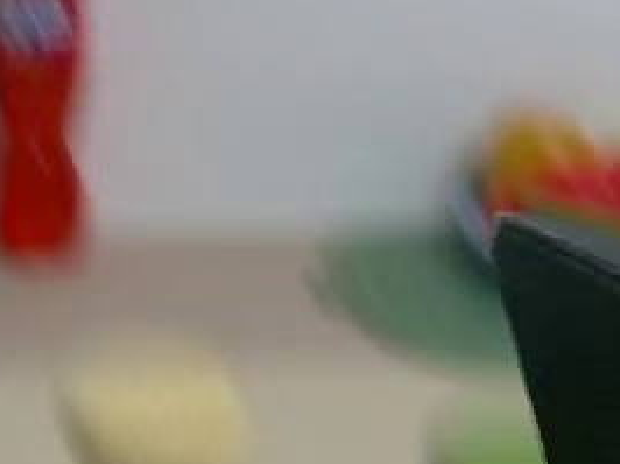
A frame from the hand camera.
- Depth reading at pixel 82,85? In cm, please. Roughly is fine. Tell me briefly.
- 55 cm or so.
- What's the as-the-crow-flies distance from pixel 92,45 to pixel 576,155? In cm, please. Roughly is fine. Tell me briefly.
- Close to 31 cm.
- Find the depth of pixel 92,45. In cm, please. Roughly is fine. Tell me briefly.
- It's roughly 56 cm from the lens.
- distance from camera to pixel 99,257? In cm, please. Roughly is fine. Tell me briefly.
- It's about 57 cm away.
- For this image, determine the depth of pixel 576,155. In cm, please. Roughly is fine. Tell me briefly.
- Roughly 61 cm.
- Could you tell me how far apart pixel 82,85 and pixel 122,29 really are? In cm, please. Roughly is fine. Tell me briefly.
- approx 4 cm
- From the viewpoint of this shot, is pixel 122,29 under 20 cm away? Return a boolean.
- false
